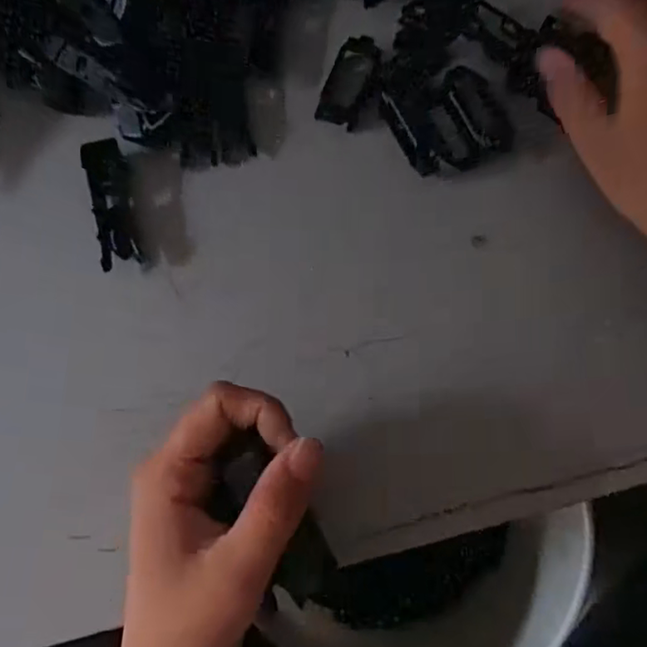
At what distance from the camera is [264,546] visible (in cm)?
20.6

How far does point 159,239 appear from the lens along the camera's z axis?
307 mm

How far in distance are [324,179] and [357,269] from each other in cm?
5.1

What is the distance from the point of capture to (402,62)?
32.2 centimetres

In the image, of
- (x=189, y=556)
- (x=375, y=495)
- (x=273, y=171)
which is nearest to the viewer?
(x=189, y=556)

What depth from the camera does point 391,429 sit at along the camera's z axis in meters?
0.297

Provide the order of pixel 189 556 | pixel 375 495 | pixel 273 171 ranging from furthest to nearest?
pixel 273 171 > pixel 375 495 > pixel 189 556

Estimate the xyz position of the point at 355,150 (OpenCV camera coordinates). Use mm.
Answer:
(17, -91, 318)

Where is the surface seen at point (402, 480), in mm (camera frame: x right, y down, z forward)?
(38, 76, 290)

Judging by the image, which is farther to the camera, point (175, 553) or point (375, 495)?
point (375, 495)

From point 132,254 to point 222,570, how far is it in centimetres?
16.6

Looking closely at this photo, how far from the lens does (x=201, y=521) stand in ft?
0.709

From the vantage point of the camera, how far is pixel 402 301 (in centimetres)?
30.6

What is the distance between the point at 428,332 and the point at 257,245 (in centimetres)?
9.9

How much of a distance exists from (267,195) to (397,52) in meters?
0.104

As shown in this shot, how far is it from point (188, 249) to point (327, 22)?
0.142 metres

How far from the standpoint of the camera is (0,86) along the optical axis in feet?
1.002

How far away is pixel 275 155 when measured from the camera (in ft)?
1.040

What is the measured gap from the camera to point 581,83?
0.272 m

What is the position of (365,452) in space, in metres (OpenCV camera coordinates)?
(0.021, 0.063, 0.294)

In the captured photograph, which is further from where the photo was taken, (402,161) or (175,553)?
(402,161)

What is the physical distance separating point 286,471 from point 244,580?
0.125ft

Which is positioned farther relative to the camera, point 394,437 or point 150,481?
point 394,437
